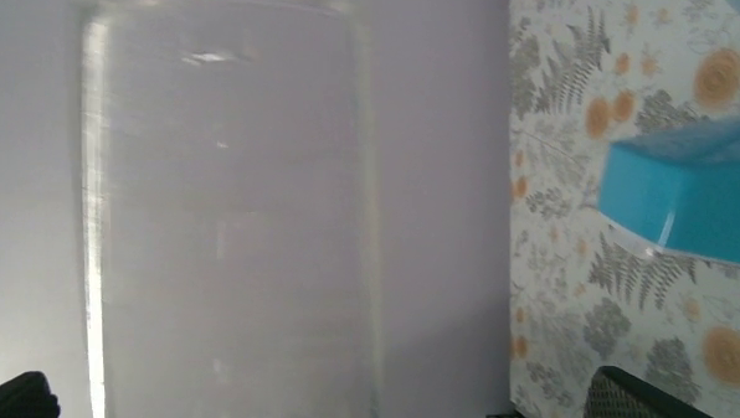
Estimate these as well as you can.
* **distance from camera to the spot at pixel x=525, y=268:** 695 millimetres
* **farthest of the spot at pixel x=636, y=277 and the spot at pixel x=86, y=390:** the spot at pixel x=86, y=390
* **the spot at pixel x=427, y=138 depth from viewpoint:** 788 millimetres
* **the spot at pixel x=36, y=328 camera range:** 677 millimetres
* **Distance (the spot at pixel x=636, y=277, the spot at pixel x=86, y=390):** 671 millimetres
* **the spot at pixel x=554, y=80 camera range:** 638 millimetres
